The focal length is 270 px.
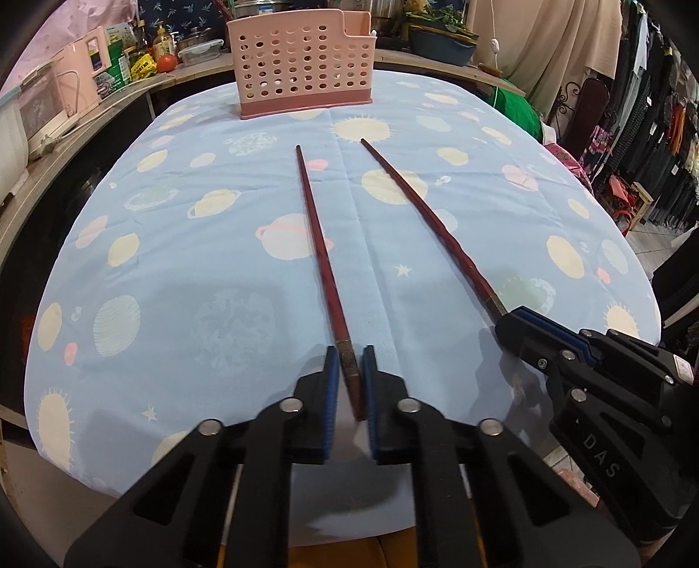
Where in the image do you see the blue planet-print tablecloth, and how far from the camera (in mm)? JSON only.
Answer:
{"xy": [174, 271], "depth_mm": 152}

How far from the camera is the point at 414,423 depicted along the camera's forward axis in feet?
0.230

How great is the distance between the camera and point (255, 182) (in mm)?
204

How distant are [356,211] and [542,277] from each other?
0.484 feet

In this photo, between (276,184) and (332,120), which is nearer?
(276,184)

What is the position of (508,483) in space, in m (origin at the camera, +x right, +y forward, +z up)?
(0.038, 0.043, -0.049)

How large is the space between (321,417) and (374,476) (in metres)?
0.052

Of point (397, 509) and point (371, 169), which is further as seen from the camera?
point (371, 169)

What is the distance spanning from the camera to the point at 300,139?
24.7 centimetres

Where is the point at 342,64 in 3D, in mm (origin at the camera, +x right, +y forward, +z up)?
(-10, 259, 280)

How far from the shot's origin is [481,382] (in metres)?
0.122

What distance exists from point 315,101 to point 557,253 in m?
0.331

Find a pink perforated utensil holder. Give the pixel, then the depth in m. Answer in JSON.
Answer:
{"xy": [302, 60], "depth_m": 0.242}

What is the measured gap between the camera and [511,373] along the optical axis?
12.4cm

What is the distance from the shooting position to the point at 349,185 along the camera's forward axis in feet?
0.668

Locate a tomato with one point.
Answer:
[166,63]

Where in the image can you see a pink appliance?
[88, 70]

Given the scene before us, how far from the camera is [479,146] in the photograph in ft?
0.868

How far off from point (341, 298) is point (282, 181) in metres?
0.119

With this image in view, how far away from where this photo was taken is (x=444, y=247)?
17.2 centimetres

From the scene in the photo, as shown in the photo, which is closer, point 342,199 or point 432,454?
point 432,454
